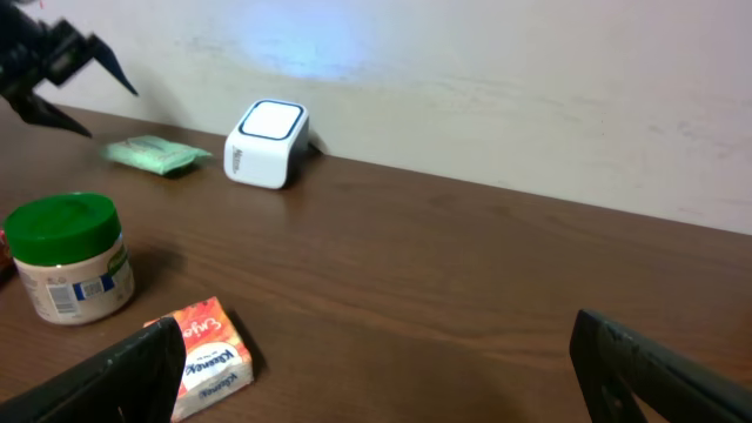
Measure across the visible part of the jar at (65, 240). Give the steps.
Actual span ≈ 9.7 cm
Endpoints: (53, 196), (89, 321)
Span in the image = √((89 − 53)² + (321 − 196)²) = 130 px
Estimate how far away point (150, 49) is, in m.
0.620
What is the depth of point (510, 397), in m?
0.276
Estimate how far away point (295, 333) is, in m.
0.305
